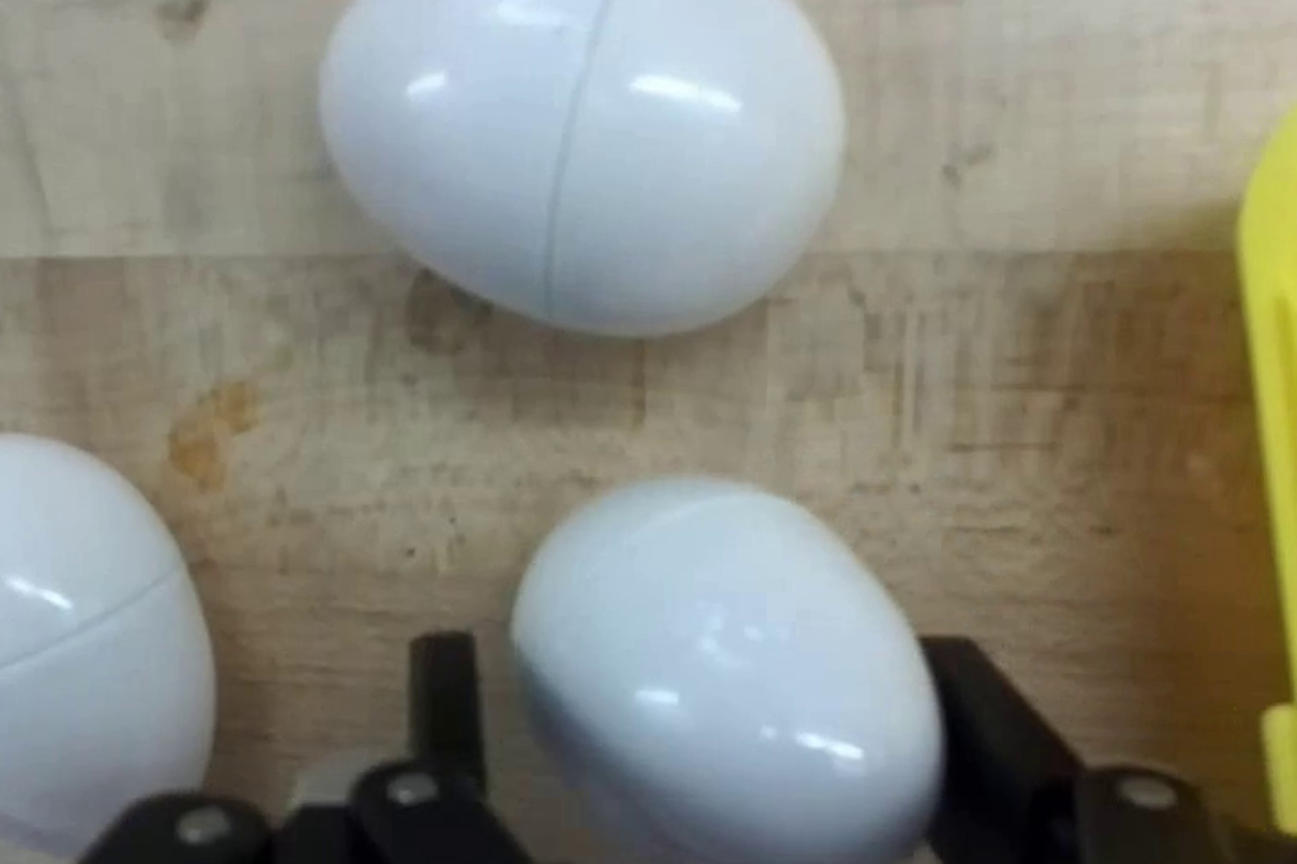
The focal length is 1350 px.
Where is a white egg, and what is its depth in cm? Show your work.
Position in the image: (732, 708)
Edge pixels: (585, 795), (880, 586)
Size in pixels = √((880 - 585)² + (795 - 586)²) = 362 px
Real size ≈ 4.2 cm
Distance from the camera = focal length · real size / size in pixels = 1350 · 4.2 / 362 = 15.7 cm
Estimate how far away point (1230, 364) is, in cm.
17.3
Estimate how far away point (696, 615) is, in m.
0.148
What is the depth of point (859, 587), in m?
0.154
